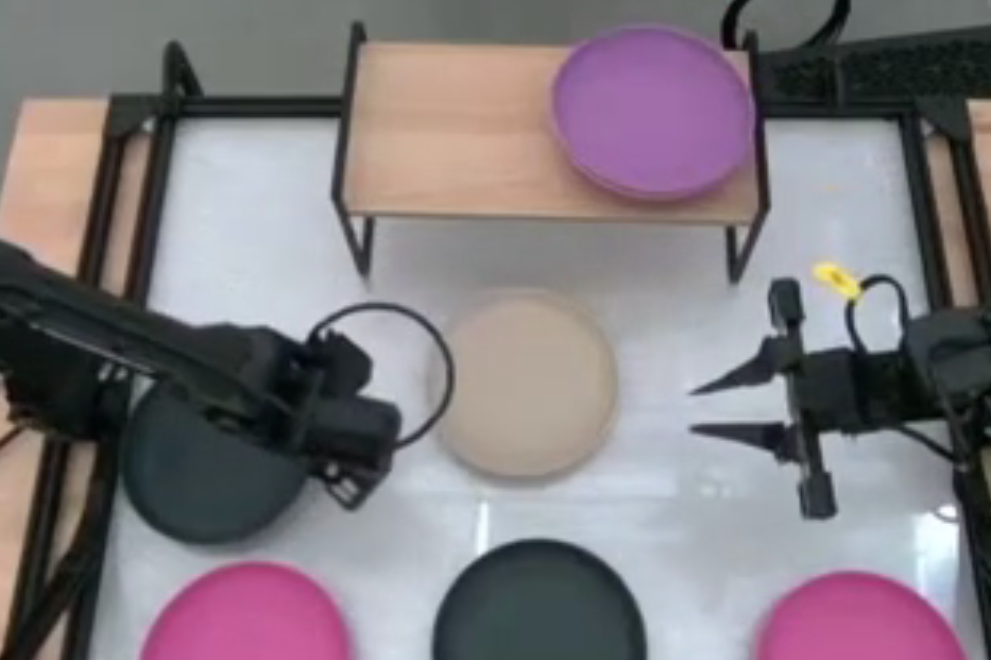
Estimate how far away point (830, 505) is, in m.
0.73
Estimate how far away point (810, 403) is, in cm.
70.2
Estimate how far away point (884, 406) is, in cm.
73.9
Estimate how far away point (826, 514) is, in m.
0.72
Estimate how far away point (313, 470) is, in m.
0.92
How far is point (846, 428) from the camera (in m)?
0.69
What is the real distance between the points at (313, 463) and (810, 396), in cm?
45.1
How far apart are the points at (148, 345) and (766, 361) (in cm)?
44.7
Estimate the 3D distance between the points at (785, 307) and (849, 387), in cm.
9.3
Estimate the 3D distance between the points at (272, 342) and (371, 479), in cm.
19.8
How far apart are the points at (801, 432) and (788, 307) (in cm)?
9.3
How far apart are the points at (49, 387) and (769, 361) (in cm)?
61.1
